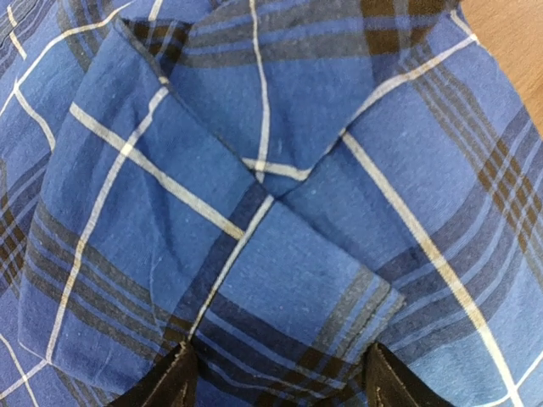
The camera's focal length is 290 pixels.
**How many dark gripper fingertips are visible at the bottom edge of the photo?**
Two fingertips

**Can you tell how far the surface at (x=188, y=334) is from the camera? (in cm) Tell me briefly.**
About 8.8 cm from the camera.

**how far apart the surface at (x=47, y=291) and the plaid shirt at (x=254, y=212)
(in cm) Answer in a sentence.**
I'd say 9.2 cm.

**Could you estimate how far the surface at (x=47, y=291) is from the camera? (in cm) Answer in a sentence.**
The depth is 8.6 cm.

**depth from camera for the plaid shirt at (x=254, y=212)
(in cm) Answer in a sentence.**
That's 8.9 cm.

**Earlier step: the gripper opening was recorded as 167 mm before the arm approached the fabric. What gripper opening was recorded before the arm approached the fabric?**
The recorded gripper opening was 167 mm.

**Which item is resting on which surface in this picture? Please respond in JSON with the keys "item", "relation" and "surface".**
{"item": "plaid fabric", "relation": "on", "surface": "brown surface"}

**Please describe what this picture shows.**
The picture shows a rumpled and folded blue plaid cloth with white and dark stripes lying on a brown surface, with two black gripper fingertips at the bottom edge.

